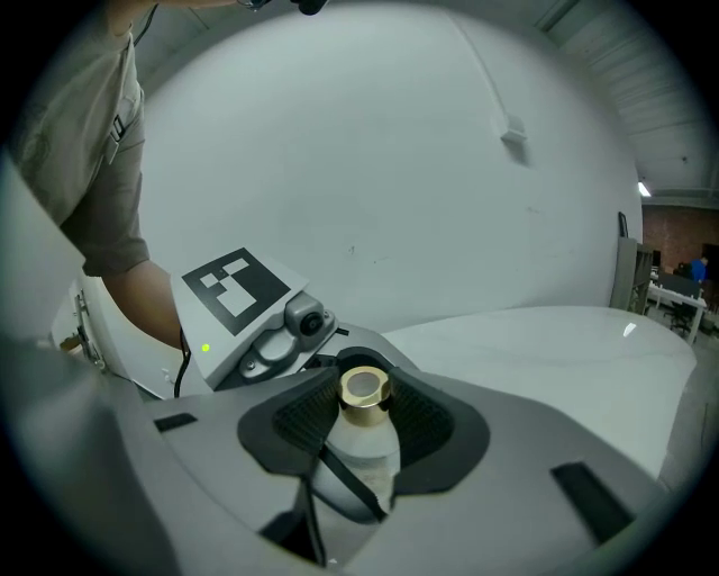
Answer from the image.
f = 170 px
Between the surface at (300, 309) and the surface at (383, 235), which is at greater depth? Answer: surface at (383, 235)
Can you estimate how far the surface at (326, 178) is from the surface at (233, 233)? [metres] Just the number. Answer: 0.302
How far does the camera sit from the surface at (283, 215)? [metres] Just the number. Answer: 0.390
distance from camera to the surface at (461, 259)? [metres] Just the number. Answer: 0.407
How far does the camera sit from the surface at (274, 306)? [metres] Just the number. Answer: 0.110
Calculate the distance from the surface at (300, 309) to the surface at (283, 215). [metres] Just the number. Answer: 0.373
